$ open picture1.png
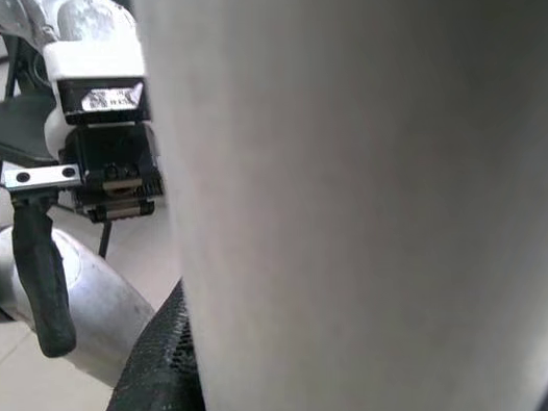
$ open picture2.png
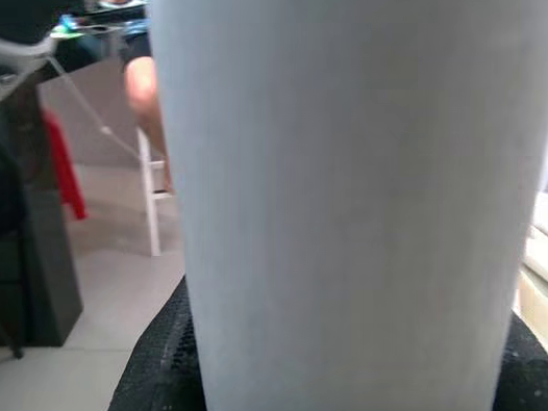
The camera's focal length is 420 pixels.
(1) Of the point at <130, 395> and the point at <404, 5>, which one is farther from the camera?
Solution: the point at <130, 395>
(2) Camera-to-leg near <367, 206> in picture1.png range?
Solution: approx. 0.045 m
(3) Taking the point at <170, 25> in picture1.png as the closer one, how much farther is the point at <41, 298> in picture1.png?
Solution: approx. 0.146 m
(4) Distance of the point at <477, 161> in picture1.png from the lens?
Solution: approx. 0.041 m
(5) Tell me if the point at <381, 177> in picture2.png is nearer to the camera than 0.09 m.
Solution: yes
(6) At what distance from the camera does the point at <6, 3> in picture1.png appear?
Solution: approx. 0.246 m
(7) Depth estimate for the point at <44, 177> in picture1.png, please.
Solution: approx. 0.199 m
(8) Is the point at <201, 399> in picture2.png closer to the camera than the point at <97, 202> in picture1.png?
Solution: yes
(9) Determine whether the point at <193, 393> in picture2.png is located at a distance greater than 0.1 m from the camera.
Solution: no
